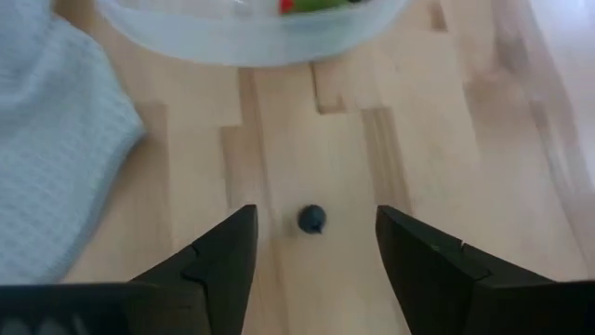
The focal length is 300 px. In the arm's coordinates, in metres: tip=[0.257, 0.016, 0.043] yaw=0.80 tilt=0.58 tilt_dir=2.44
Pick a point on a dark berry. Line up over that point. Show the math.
Dark berry: at (311, 219)
Spot straight below the gripper: (320, 224)
Offset right in the image ≈ -0.004 m
Offset up in the image ≈ 0.003 m
Image right, in the arm's axes = (cos(yaw), sin(yaw)) = (cos(0.80), sin(0.80)) = (0.697, 0.717)
Image up, in the arm's axes = (-sin(yaw), cos(yaw)) = (-0.717, 0.697)
Move = offset right * image right + offset up * image up = -0.004 * (0.697, 0.717) + 0.003 * (-0.717, 0.697) = (-0.005, -0.001) m
New position = tip + move = (0.257, 0.016) + (-0.005, -0.001) = (0.252, 0.015) m
Distance to move = sqrt((-0.005)^2 + (-0.001)^2) = 0.005 m
Lined up to begin with (within 0.02 m)? 0.005 < 0.02, so yes
